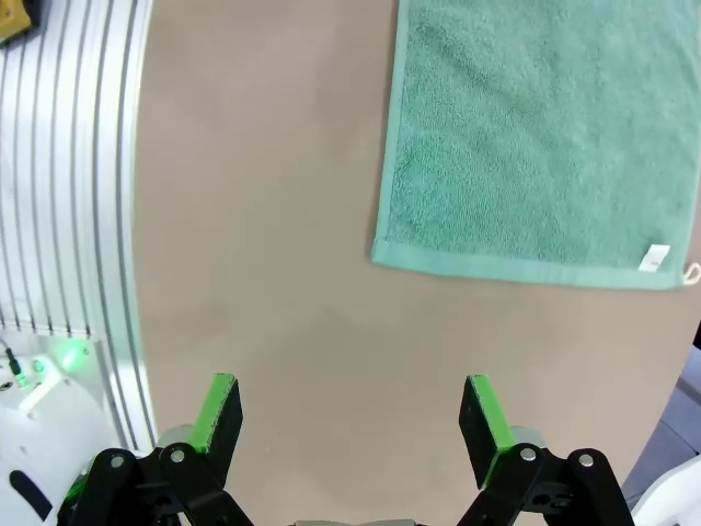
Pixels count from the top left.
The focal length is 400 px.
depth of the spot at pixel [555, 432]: 35.5 centimetres
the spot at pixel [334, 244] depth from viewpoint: 26.3 centimetres
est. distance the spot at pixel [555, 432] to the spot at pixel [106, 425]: 53.3 centimetres
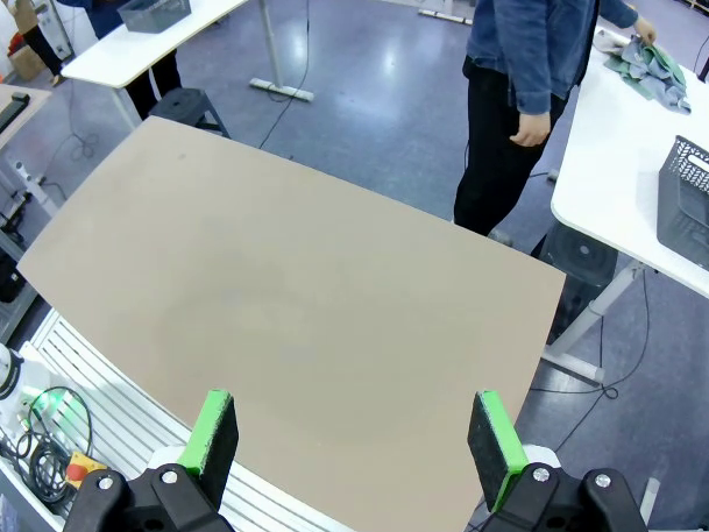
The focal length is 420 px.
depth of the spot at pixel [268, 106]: 249.6 centimetres
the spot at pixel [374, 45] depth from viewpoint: 281.3 centimetres
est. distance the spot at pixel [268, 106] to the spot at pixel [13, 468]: 235.7 centimetres
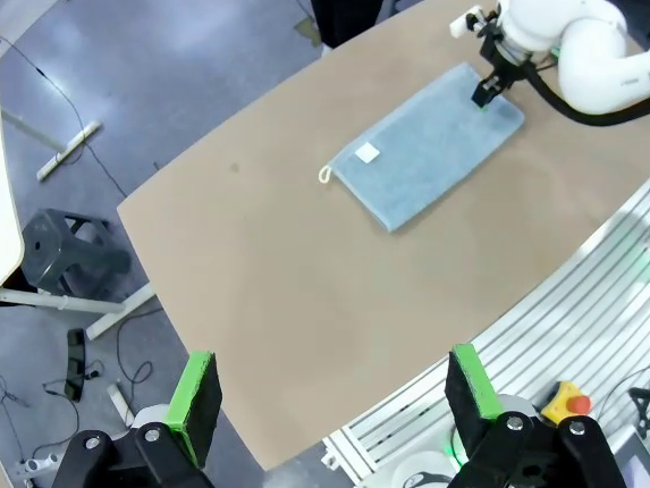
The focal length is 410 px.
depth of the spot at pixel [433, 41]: 75.9 centimetres
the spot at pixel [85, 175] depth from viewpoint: 189.9 centimetres
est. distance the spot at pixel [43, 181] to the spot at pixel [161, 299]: 183.9 centimetres
